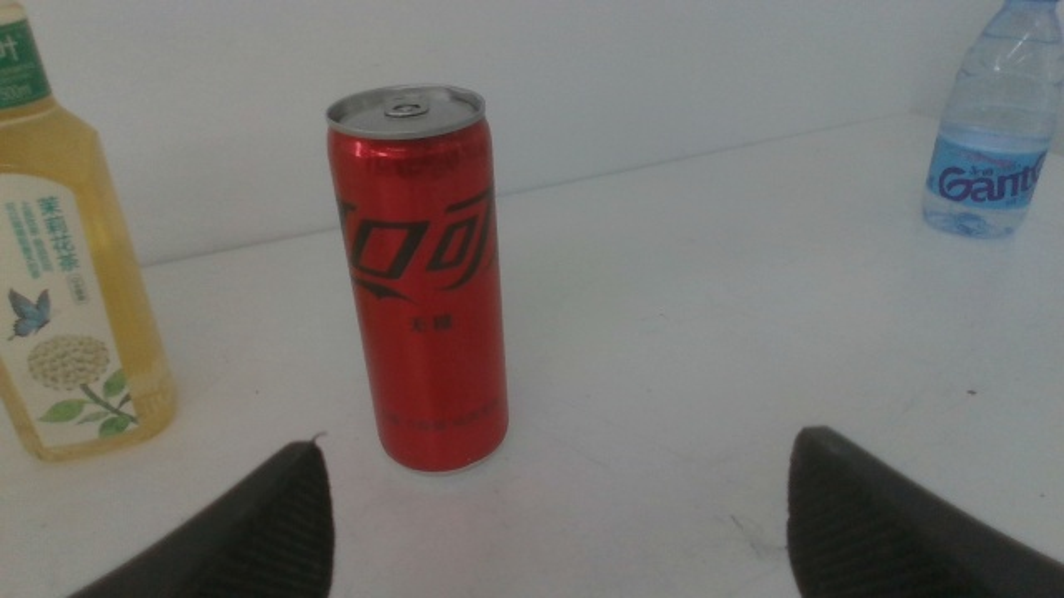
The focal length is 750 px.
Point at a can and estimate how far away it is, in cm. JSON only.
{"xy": [418, 276], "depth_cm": 25.8}
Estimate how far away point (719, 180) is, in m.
0.618
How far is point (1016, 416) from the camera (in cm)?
34.5
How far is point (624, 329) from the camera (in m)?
0.416
